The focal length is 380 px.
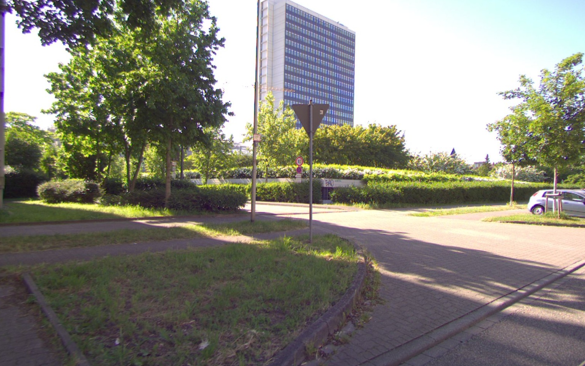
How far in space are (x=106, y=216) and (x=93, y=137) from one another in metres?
9.76

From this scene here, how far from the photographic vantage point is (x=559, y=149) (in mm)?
17032

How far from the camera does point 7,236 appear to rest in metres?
7.22

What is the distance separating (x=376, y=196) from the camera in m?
21.5

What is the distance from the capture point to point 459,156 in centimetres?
6178

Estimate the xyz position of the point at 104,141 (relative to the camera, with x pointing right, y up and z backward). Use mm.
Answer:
(-9996, 2123, -19772)

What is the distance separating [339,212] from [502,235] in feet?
23.7

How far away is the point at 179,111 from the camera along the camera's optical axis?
42.6 ft

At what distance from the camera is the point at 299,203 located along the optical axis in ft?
74.7

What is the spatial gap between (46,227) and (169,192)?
494 centimetres

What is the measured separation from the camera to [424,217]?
16.2 metres

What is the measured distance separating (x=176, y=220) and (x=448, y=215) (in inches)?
479

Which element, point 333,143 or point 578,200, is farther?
point 333,143

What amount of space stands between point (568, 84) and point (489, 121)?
3.36m

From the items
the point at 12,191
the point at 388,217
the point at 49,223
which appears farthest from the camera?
the point at 12,191

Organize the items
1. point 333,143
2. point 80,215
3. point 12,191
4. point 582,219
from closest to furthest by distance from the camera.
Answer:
point 80,215 < point 582,219 < point 12,191 < point 333,143

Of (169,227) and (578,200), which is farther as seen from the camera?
(578,200)

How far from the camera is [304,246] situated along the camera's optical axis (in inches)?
300

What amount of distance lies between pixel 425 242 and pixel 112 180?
19.0 metres

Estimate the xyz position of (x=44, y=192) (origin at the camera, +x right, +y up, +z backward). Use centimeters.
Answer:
(-1229, -44, -1829)

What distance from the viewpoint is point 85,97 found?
759 inches

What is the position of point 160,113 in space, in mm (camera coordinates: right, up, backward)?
(-5648, 2865, -16062)

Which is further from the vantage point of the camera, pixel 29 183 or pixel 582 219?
pixel 29 183
